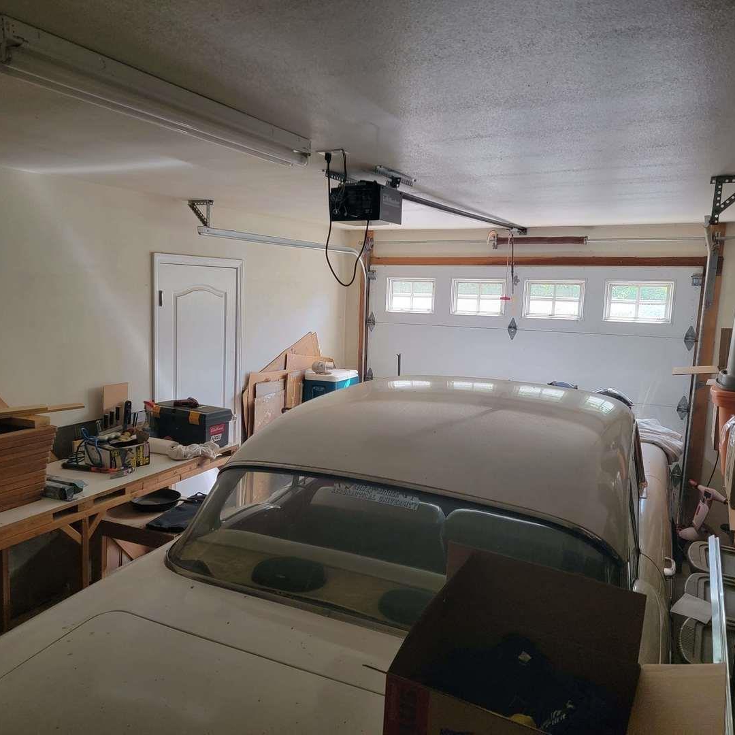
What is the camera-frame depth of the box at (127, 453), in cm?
371.9
